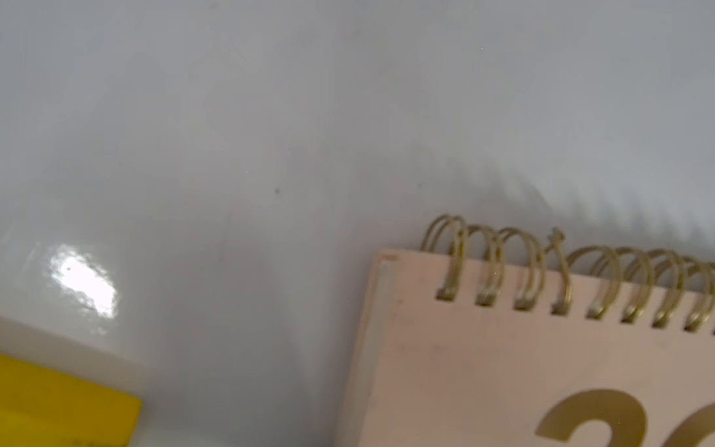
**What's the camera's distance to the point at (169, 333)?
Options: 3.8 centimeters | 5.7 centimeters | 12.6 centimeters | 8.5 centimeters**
8.5 centimeters

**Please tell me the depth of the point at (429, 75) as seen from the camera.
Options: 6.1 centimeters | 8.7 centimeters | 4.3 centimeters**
8.7 centimeters

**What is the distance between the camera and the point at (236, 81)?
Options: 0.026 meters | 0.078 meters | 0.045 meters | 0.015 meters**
0.078 meters

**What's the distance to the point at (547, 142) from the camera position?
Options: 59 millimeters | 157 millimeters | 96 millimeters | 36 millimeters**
96 millimeters

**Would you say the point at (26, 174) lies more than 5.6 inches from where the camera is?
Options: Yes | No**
No

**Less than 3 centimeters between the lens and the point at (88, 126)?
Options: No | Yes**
No

